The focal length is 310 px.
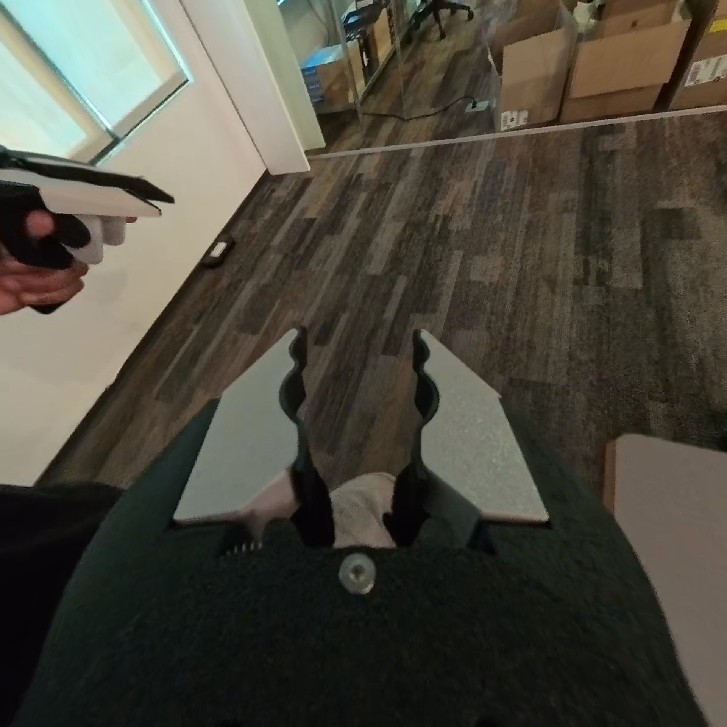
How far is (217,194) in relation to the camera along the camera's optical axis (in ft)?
7.36

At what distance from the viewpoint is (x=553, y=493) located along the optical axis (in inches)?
2.59

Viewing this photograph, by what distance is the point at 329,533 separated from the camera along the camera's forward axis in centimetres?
30.0

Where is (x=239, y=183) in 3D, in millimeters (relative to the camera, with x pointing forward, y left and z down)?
(2401, 973, -1414)

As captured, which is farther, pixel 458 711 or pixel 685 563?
pixel 685 563

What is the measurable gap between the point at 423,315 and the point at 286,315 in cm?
78.4

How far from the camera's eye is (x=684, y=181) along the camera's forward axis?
1468 mm

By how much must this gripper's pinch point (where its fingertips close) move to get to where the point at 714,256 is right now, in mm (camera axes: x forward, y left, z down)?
(1094, -1436, -422)

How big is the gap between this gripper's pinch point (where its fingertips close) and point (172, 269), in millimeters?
2341

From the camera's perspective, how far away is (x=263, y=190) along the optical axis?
8.460 feet

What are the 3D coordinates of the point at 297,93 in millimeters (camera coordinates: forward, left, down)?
(2357, 508, -2088)

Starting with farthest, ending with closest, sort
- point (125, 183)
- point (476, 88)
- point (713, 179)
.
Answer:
point (476, 88)
point (713, 179)
point (125, 183)

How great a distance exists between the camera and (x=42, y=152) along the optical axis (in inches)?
57.25

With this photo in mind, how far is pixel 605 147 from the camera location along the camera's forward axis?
1.72 m

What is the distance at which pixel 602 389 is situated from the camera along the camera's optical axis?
1119 millimetres

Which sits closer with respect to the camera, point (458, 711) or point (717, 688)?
point (458, 711)

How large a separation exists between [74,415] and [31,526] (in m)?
2.00

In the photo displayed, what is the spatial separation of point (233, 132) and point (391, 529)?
289.1 cm

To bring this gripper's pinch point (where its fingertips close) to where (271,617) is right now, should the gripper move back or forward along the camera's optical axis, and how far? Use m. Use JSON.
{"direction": "back", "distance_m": 0.107}

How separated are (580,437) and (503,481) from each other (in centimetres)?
125.0

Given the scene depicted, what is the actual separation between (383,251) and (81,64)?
5.779 ft

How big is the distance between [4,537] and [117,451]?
1.80m

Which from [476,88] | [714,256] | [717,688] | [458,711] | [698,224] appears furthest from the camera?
[476,88]

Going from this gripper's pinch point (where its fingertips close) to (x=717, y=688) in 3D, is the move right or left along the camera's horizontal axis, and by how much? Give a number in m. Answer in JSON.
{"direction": "right", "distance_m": 0.344}

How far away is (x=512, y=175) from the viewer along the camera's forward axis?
1.82 meters

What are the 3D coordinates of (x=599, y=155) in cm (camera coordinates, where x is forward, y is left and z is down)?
(170.7, -132.1, -116.7)
